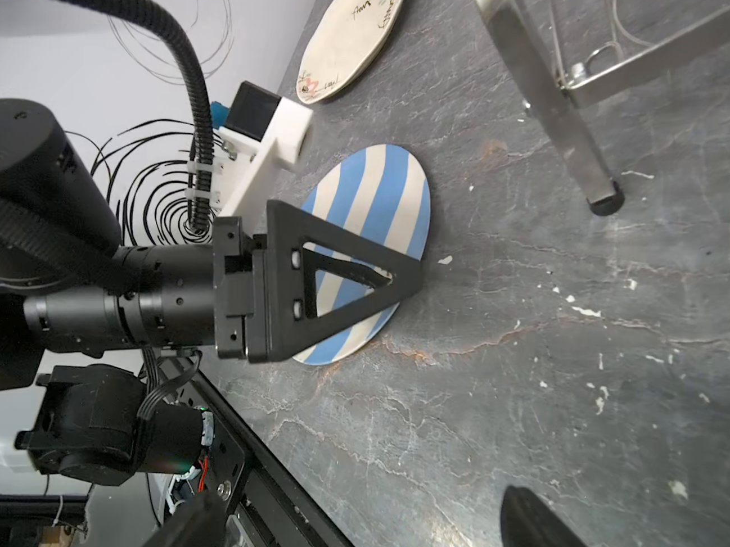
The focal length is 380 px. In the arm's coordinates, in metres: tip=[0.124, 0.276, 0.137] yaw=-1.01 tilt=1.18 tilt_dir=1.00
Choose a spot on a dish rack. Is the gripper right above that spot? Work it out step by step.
Dish rack: at (562, 86)
Spot straight below the gripper: (557, 512)
Error right in the image: about 0.069 m
Error up in the image: about 0.134 m
Image right, in the arm's axes = (cos(yaw), sin(yaw)) = (cos(-1.01), sin(-1.01)) = (0.532, -0.847)
Image up, in the arm's axes = (-sin(yaw), cos(yaw)) = (0.847, 0.532)
Move = error right * image right + error up * image up = 0.069 * (0.532, -0.847) + 0.134 * (0.847, 0.532) = (0.150, 0.013) m
New position = tip + move = (0.124, 0.276) + (0.150, 0.013) = (0.274, 0.289) m
Length of the move = sqrt(0.150^2 + 0.013^2) = 0.151 m
Lined up (within 0.02 m)? 0.151 >= 0.02, so no
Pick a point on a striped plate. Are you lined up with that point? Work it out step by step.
Striped plate: at (370, 197)
Spot straight below the gripper: (557, 512)
Error right in the image: about -0.101 m
Error up in the image: about 0.242 m
Image right, in the arm's axes = (cos(yaw), sin(yaw)) = (cos(-1.01), sin(-1.01)) = (0.532, -0.847)
Image up, in the arm's axes = (-sin(yaw), cos(yaw)) = (0.847, 0.532)
Move = error right * image right + error up * image up = -0.101 * (0.532, -0.847) + 0.242 * (0.847, 0.532) = (0.151, 0.214) m
New position = tip + move = (0.124, 0.276) + (0.151, 0.214) = (0.275, 0.490) m
Length of the move = sqrt(0.151^2 + 0.214^2) = 0.262 m
Lined up (within 0.02 m)? 0.262 >= 0.02, so no
